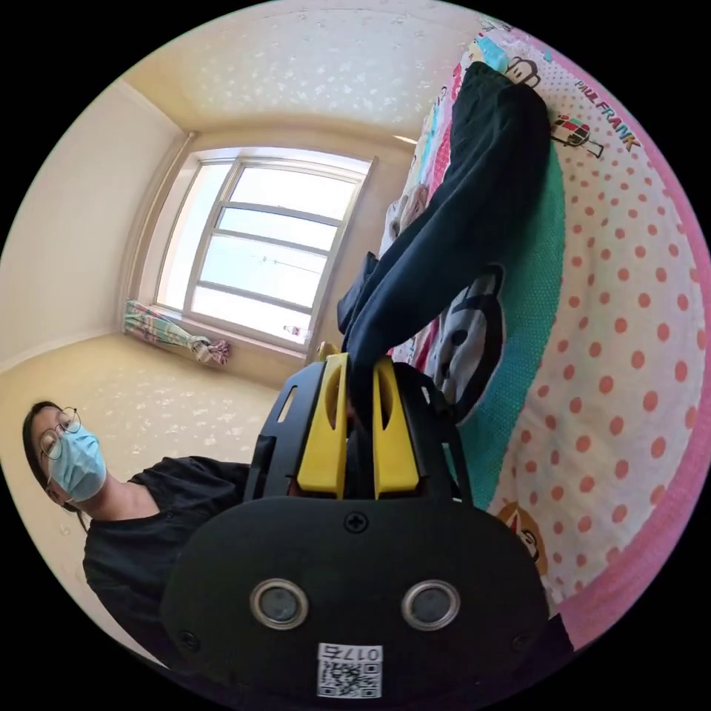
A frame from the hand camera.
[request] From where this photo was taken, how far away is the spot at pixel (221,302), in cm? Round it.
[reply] 164 cm
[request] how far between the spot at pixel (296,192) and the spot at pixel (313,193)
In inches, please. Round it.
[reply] 6 in
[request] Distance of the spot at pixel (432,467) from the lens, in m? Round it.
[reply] 0.06 m
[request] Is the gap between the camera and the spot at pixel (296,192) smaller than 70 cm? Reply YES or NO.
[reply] NO
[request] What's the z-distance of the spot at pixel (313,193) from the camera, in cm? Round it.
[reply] 148 cm
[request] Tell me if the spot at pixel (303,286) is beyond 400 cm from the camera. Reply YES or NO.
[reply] NO
